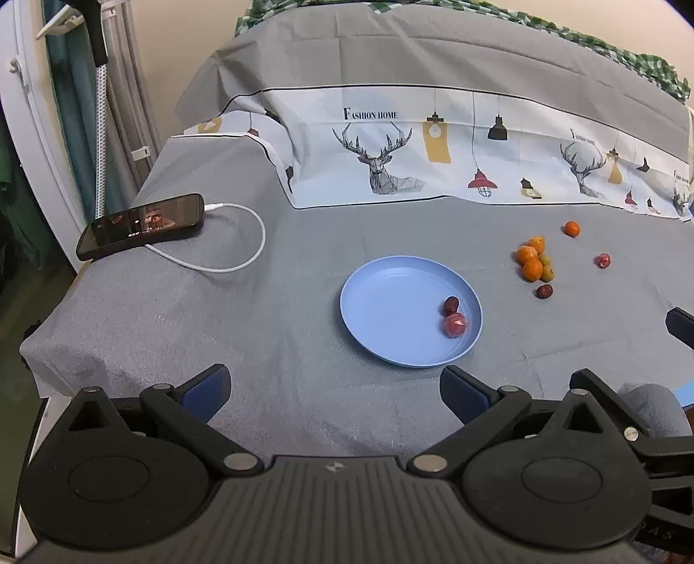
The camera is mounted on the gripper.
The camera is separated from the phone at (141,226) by 31 cm.
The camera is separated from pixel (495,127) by 65 cm.
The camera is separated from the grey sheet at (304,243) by 55 cm.
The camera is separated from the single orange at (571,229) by 55 cm.
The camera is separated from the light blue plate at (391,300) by 45 cm.
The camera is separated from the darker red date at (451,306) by 43 cm.
